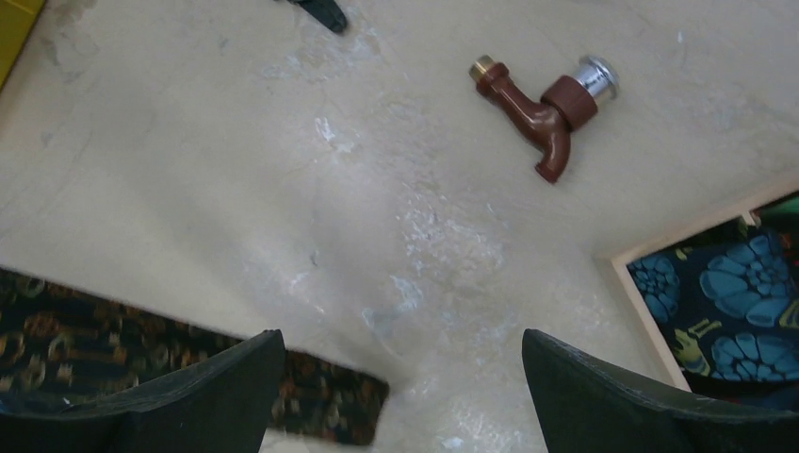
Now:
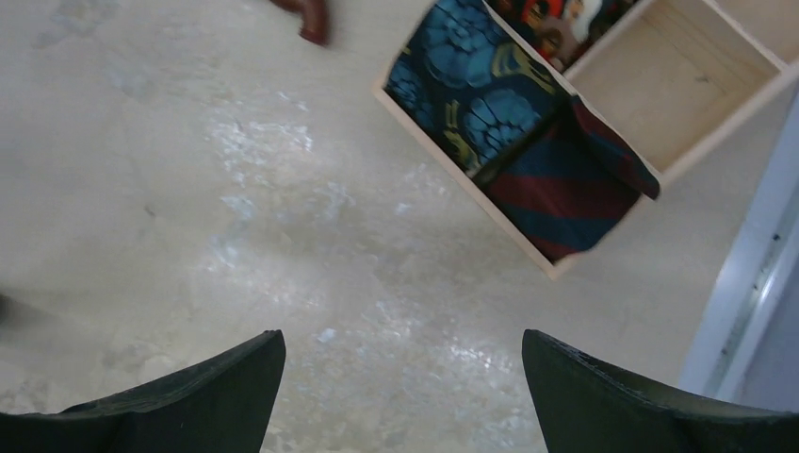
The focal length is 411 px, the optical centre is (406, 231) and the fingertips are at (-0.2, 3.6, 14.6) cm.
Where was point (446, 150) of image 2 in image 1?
[668, 341]
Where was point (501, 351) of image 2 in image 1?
out of view
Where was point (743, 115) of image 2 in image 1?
out of view
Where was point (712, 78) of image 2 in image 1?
out of view
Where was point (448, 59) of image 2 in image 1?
[734, 290]
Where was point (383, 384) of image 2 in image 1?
out of view
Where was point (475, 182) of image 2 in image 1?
[686, 376]
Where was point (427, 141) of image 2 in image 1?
[652, 325]
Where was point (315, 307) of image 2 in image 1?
[450, 413]
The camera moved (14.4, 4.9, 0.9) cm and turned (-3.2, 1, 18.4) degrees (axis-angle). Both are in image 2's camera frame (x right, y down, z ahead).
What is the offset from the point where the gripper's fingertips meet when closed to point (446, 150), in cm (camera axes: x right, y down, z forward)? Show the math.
In image 1: (668, 341)
Lens distortion: small
Without the rotation = (668, 341) rotated by (3.2, -1, -18.4) degrees = (673, 231)
Shift in x = 673 - 446 = 227 px
Pixels from centre = 673 - 406 = 267 px
Depth = (focal length * move right - pixels from centre * move ahead) / shift = (411 * 14.4 - 267 * 0.9) / 227 = (5918.4 - 240.3) / 227 = 5678.1 / 227 = 25.0 cm
Right of the camera = (x - centre x) * depth / focal length = (446 - 406) * 25.0 / 411 = 2.4 cm
Down from the camera = (y - centre y) * depth / focal length = (150 - 231) * 25.0 / 411 = -4.9 cm
Offset = (right, down, depth) - fingertips = (2.4, -4.9, 25.0) - (-0.2, 3.6, 14.6) = (2.6, -8.5, 10.4) cm
Would the fingertips close on that exact spot? no
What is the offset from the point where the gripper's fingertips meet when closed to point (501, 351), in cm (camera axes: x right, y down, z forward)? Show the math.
In image 1: out of view, so can't triangulate
Depth by eye ~ 29.9 cm
Right of the camera = (x - centre x) * depth / focal length = (501 - 406) * 29.9 / 411 = 6.9 cm
Down from the camera = (y - centre y) * depth / focal length = (351 - 231) * 29.9 / 411 = 8.7 cm
Offset = (right, down, depth) - fingertips = (6.9, 8.7, 29.9) - (-0.2, 3.6, 14.6) = (7.1, 5.1, 15.3) cm
Would the fingertips close on that exact spot? no
